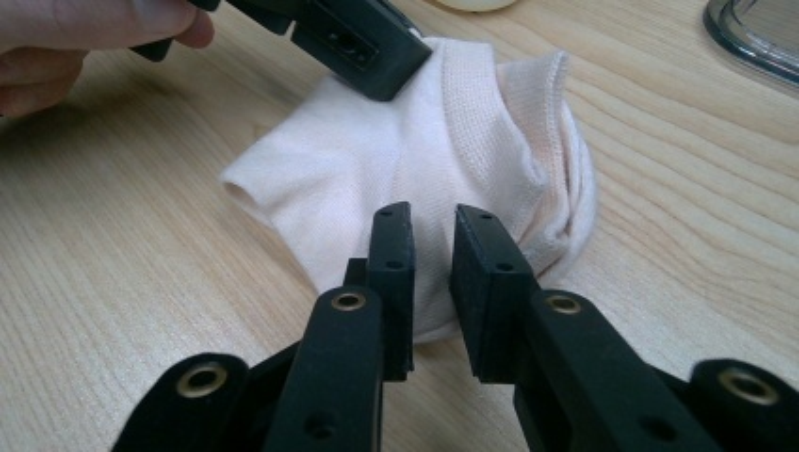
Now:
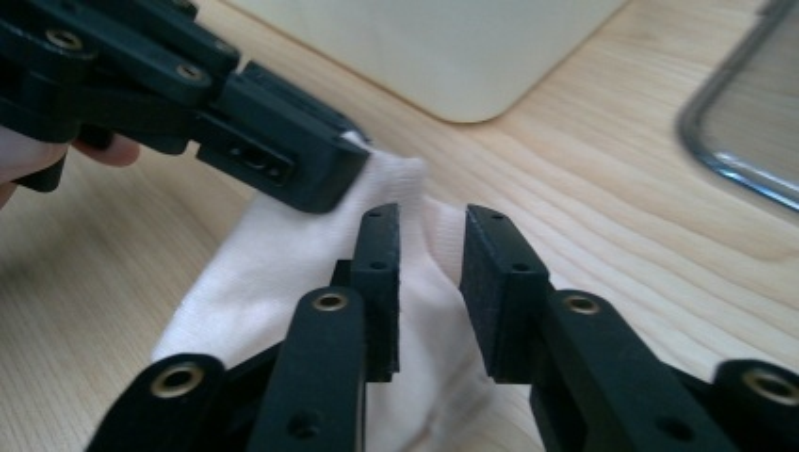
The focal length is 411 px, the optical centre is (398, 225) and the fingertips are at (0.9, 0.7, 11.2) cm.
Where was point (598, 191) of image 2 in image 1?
[615, 77]
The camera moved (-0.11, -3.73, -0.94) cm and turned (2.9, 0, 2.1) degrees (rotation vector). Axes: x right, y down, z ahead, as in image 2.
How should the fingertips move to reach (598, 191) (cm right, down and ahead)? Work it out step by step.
In image 1: (615, 77)
Lens distortion: small
With the camera's turn undone = (615, 77) rotated by (-2.9, 0, -2.1) degrees = (606, 92)
Shift in y = 92 - 191 = -99 px
Pixels from centre = 92 - 225 = -133 px
Depth = (focal length * move down - pixels from centre * move ahead) / shift = (411 * (-3.73) - (-133) * (-0.94)) / (-99) = (-1533.03 - 125.02) / (-99) = -1658.05 / (-99) = 16.7 cm
Right of the camera = (x - centre x) * depth / focal length = (598 - 398) * 16.7 / 411 = 8.1 cm
Down from the camera = (y - centre y) * depth / focal length = (191 - 225) * 16.7 / 411 = -1.4 cm
Offset = (right, down, depth) - fingertips = (8.1, -1.4, 16.7) - (0.9, 0.7, 11.2) = (7.2, -2.1, 5.5) cm
Between the fingers? no
